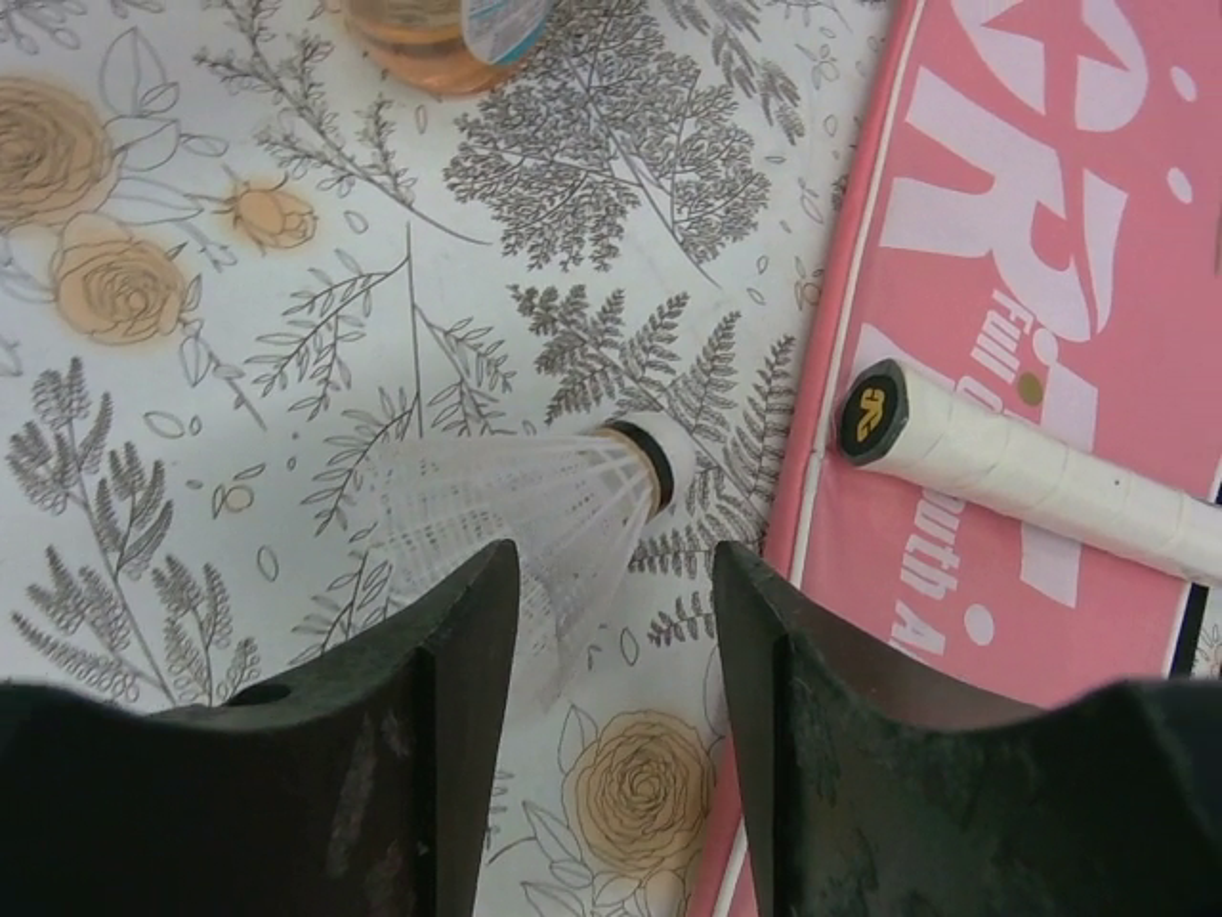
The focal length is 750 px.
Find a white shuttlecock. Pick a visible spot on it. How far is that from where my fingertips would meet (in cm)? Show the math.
Where the fingertips would meet: pixel (609, 564), depth: about 14.9 cm
White shuttlecock: pixel (569, 497), depth: about 18.3 cm
Forward = object depth - fingertip depth = 18.3 - 14.9 = 3.4 cm
Right of the fingertips: about -1.0 cm
Down from the fingertips: about -1.2 cm
Straight-line distance = sqrt(forward^2 + right^2 + down^2) = sqrt(3.4^2 + (-1.0)^2 + (-1.2)^2) = 3.7 cm
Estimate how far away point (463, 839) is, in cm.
10.2
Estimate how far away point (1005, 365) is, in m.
0.248
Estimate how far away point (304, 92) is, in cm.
20.2
